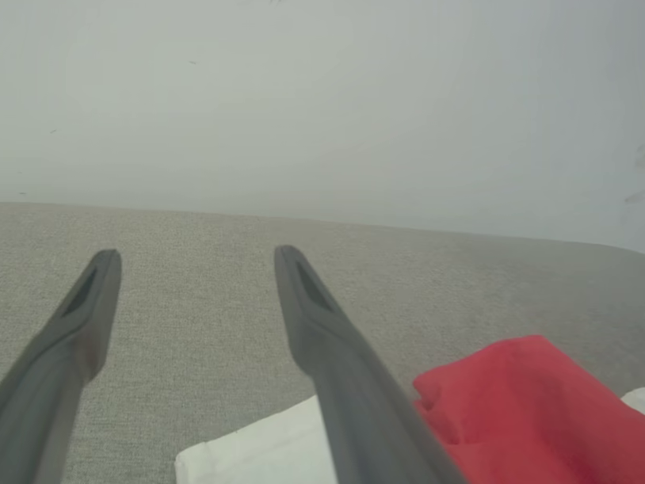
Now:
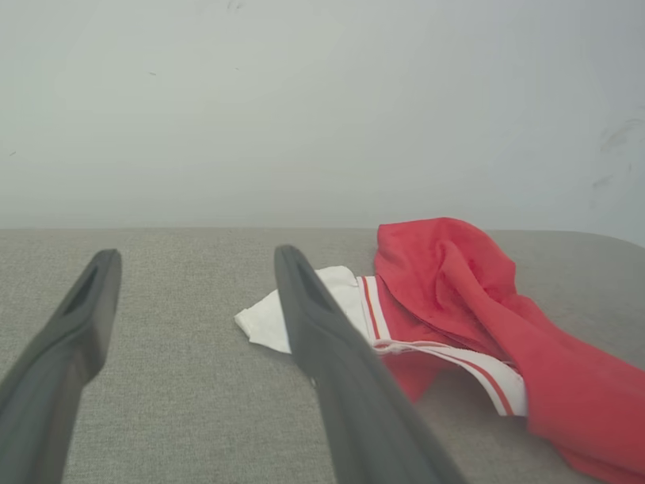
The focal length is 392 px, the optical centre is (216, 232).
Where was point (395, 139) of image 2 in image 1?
[427, 140]
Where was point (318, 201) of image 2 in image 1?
[345, 198]
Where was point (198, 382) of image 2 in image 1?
[228, 353]
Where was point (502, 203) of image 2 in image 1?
[530, 212]
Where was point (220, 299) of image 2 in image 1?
[250, 281]
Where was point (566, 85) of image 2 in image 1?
[604, 97]
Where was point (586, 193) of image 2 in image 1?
[617, 208]
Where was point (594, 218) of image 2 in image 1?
[623, 234]
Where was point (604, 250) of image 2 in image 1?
[631, 264]
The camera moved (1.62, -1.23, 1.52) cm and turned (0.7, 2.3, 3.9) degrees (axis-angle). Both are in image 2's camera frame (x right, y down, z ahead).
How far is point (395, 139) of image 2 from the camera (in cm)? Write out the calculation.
In image 1: (427, 140)
Lens distortion: small
Without the rotation = (427, 140) rotated by (-0.7, -2.3, -3.9) degrees = (400, 134)
Parallax in x = 400 - 395 = 5 px, too small to triangulate
Estimated depth ≈ 62.7 cm
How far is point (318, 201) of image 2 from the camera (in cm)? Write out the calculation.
In image 1: (345, 198)
Lens distortion: small
Without the rotation = (345, 198) rotated by (-0.7, -2.3, -3.9) degrees = (325, 195)
Parallax in x = 325 - 318 = 7 px, too small to triangulate
Estimated depth ≈ 66.7 cm
